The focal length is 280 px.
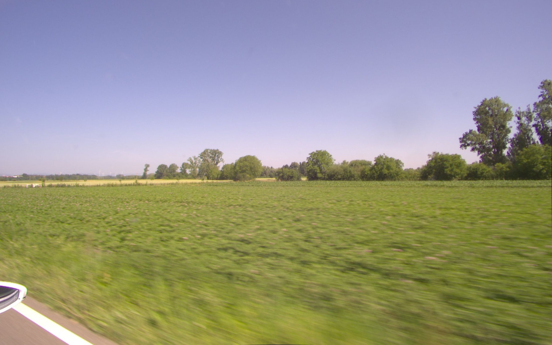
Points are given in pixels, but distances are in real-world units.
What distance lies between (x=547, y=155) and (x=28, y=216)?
3645 inches

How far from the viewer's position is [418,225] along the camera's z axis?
10.2m

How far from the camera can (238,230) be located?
9.68 meters

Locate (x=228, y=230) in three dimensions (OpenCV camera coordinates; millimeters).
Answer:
(-1492, 1579, 8749)

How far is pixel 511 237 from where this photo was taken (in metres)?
8.04

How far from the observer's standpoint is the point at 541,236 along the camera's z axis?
27.7 ft

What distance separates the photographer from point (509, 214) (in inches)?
600

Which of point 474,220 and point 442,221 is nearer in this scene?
point 442,221

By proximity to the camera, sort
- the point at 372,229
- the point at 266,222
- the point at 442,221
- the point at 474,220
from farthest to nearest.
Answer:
1. the point at 474,220
2. the point at 442,221
3. the point at 266,222
4. the point at 372,229

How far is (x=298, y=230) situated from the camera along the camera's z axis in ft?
30.6

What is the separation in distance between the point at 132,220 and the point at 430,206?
55.0 ft

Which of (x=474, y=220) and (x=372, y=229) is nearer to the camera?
(x=372, y=229)

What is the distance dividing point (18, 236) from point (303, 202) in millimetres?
17632

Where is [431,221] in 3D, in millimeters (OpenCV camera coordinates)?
(6551, 1778, 11902)

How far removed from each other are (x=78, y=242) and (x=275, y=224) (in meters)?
5.88

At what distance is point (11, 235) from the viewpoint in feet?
19.3

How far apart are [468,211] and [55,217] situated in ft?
67.9

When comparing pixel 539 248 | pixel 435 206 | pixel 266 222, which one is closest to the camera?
pixel 539 248

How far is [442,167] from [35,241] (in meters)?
89.4

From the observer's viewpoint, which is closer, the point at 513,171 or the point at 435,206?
the point at 435,206

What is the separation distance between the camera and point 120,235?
8416 millimetres

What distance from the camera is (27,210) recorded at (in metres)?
14.1

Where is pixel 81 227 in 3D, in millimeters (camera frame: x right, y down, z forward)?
(-6228, 1534, 9019)
